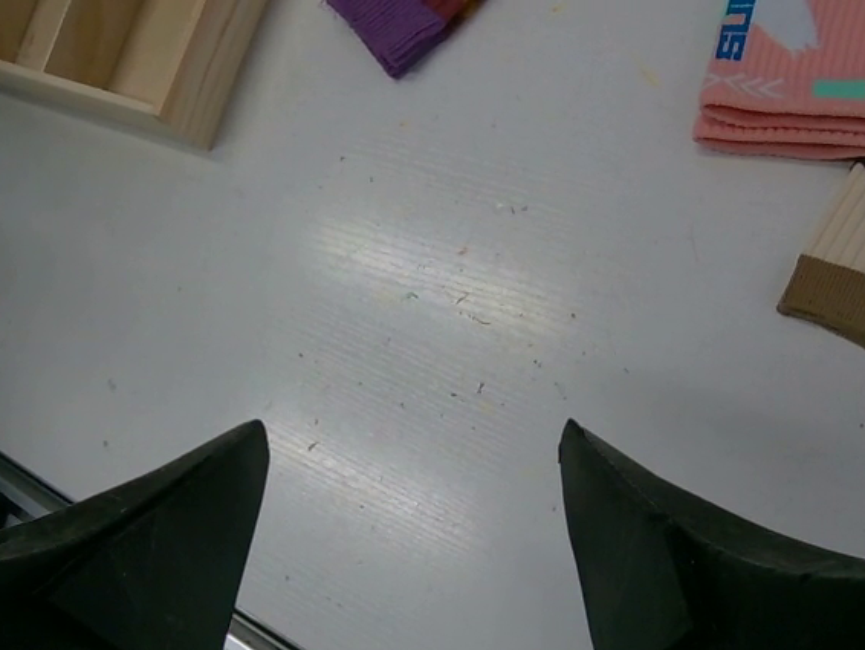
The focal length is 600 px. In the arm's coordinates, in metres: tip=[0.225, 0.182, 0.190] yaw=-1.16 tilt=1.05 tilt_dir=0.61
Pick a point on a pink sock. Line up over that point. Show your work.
Pink sock: pixel (803, 78)
Spot straight below the gripper: (541, 443)
Error right in the picture ≈ 0.130 m
Error up in the picture ≈ 0.169 m
Picture right, in the arm's axes = (cos(yaw), sin(yaw)) = (cos(-1.16), sin(-1.16)) = (0.399, -0.917)
Picture up, in the arm's axes = (-sin(yaw), cos(yaw)) = (0.917, 0.399)
Move = error right × picture right + error up × picture up = 0.130 × (0.399, -0.917) + 0.169 × (0.917, 0.399) = (0.207, -0.052) m
New position = tip + move = (0.225, 0.182) + (0.207, -0.052) = (0.432, 0.130) m
Distance to move = √(0.207² + (-0.052)²) = 0.213 m
Lined up to begin with (within 0.02 m)? 0.213 ≥ 0.02, so no
